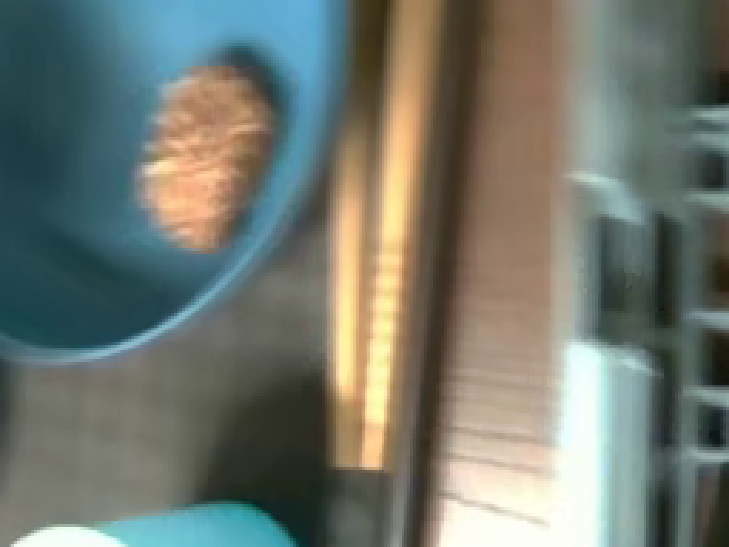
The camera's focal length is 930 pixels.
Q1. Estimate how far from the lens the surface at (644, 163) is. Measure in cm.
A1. 20.1 cm

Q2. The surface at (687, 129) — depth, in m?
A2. 0.248 m

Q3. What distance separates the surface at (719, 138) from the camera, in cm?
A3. 25.1 cm

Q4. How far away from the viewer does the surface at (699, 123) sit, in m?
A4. 0.252 m

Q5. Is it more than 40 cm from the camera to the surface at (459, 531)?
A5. no

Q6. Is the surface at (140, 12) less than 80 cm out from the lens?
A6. yes

